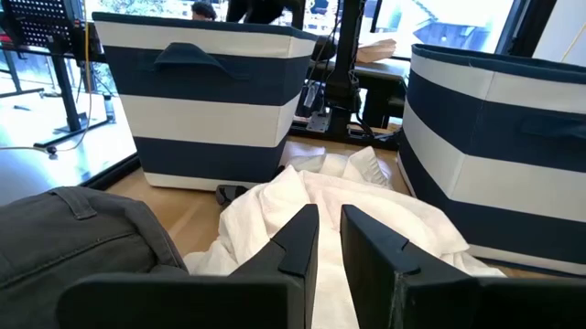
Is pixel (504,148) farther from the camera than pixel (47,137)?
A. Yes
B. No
B.
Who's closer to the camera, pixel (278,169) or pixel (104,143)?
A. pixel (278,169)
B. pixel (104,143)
A.
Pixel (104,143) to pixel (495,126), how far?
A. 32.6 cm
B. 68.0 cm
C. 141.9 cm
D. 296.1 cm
D.
